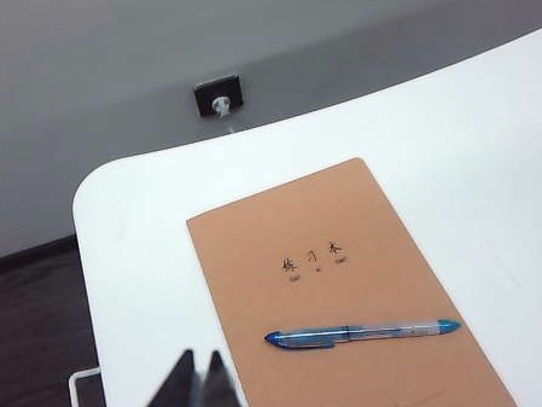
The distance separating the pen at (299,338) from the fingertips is 36.2 cm.
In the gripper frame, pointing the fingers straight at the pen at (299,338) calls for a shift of 4.4 cm right and 26.2 cm down.
